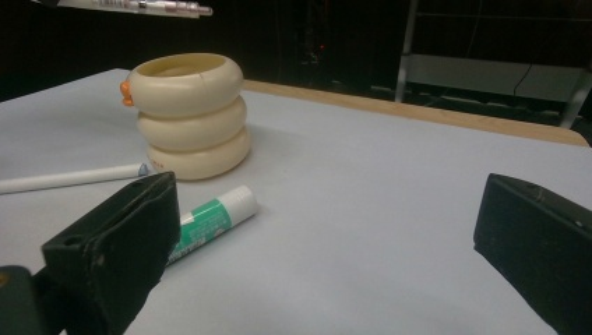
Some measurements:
Question: Compute the norm of the vector from the white pen seen at [70, 176] to the cream ringed cup seen at [189, 110]. Tell me briefly.
Answer: Around 5.7 in.

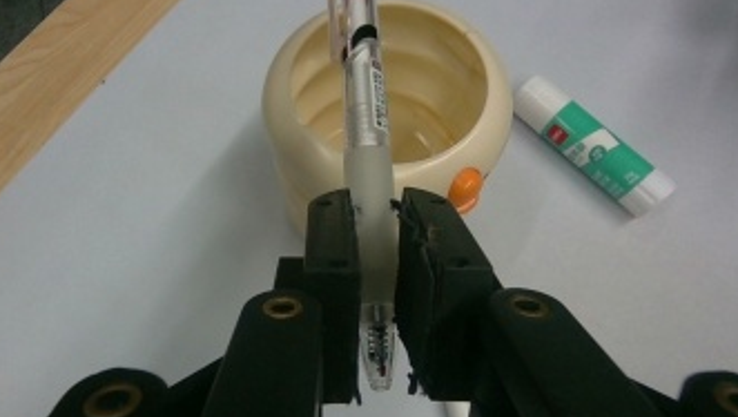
Question: Compute the norm of the vector from the spot at pixel [527, 201] to the green-and-white glue stick seen at [594, 148]. Tell me briefly.
Answer: Around 1.8 in.

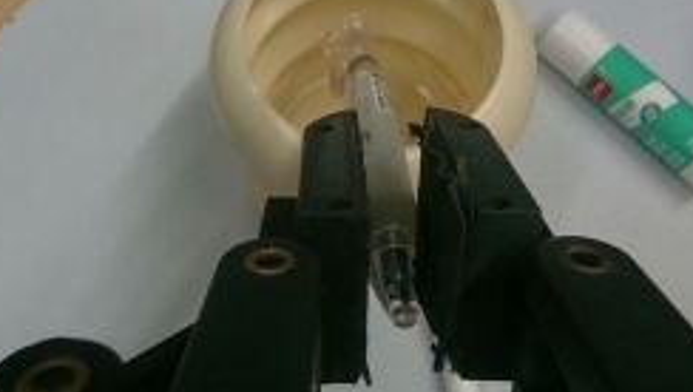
Question: Compute the norm of the vector from the spot at pixel [220, 32] to the spot at pixel [245, 72]. Tell me briefly.
Answer: Around 0.8 in.

